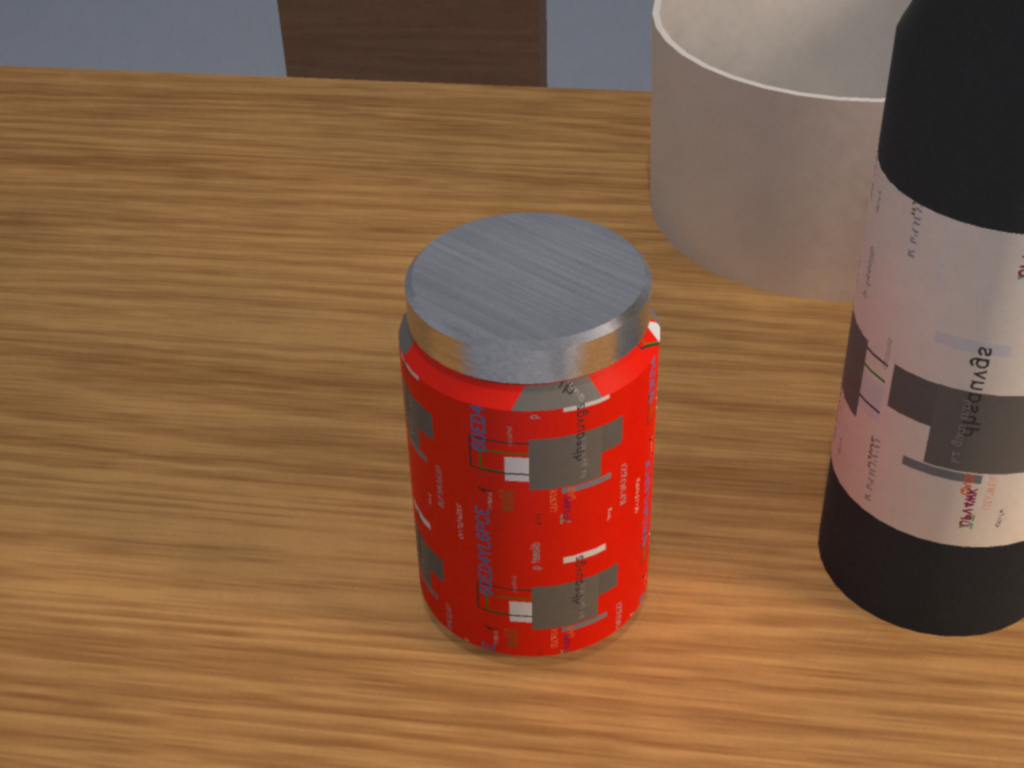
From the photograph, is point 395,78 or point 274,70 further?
point 274,70

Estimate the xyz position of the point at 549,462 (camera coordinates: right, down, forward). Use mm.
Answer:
(10, 22, 389)

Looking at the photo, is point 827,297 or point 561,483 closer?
point 561,483

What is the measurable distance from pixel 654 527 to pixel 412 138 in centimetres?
31.4

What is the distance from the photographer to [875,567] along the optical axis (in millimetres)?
444

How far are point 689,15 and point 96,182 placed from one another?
0.997 feet

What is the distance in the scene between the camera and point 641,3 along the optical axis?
10.111 feet

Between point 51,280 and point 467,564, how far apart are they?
30.1 centimetres

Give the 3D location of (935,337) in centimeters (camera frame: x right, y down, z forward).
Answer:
(11.7, -1.3, 38.5)

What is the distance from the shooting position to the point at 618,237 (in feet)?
1.341

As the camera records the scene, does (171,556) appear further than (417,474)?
Yes

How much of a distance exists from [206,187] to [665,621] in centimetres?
35.6

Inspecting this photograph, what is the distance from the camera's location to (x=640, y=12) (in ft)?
9.982

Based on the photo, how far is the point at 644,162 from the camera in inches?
27.60

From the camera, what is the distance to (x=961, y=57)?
13.54 inches

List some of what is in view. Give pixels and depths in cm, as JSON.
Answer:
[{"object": "jar", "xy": [531, 429], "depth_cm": 38.1}]

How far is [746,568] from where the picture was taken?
474 mm

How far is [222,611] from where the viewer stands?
464 millimetres
